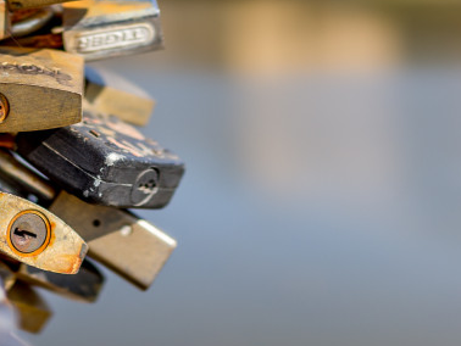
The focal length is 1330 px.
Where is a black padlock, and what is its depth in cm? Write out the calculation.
Pixel: (104, 162)
Edge pixels: (18, 140), (178, 180)
Span in pixels = sqrt((178 - 18)^2 + (180 - 140)^2) = 165 px
Physical span ≈ 4.7 cm
Depth = focal length * physical span / span in pixels = 1330 * 4.7 / 165 = 37.9 cm
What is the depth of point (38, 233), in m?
0.372
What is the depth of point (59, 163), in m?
0.381
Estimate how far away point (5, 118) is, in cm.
37.2
